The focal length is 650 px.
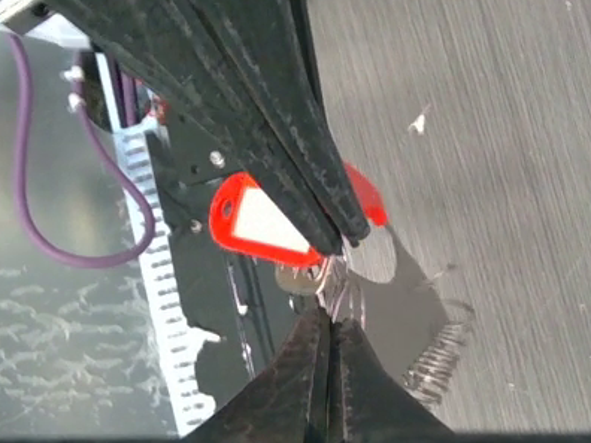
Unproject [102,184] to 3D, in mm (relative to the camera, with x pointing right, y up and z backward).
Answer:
(-148, 28, -511)

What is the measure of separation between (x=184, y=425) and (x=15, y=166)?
24.4 centimetres

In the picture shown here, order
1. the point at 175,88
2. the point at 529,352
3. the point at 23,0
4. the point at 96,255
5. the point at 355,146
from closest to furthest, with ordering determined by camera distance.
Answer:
the point at 175,88 < the point at 23,0 < the point at 529,352 < the point at 355,146 < the point at 96,255

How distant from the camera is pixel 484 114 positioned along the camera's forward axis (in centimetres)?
44.0

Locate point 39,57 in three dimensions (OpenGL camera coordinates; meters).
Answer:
(-0.202, 0.130, -0.533)

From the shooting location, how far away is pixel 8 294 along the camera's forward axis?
52.6 centimetres

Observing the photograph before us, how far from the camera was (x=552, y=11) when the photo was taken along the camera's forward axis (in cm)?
43.2

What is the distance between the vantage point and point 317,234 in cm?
14.1

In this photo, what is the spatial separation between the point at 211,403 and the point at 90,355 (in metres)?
0.104

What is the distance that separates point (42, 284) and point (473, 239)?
1.091ft

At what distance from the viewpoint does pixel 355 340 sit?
0.395ft

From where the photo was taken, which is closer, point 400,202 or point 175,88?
point 175,88

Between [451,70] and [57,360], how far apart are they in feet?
1.208

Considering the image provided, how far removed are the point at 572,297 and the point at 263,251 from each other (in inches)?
12.23

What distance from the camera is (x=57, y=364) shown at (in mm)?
511

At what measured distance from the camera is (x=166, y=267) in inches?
19.38

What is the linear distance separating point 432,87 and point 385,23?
5.8 centimetres

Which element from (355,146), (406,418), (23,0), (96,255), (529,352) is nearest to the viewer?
(406,418)

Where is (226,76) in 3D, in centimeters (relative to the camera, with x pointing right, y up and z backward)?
(-1.2, 2.6, -11.8)

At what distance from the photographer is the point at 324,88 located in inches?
18.56

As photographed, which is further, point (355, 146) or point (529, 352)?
point (355, 146)

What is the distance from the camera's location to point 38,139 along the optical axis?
0.529 meters

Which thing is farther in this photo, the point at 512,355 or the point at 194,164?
the point at 194,164
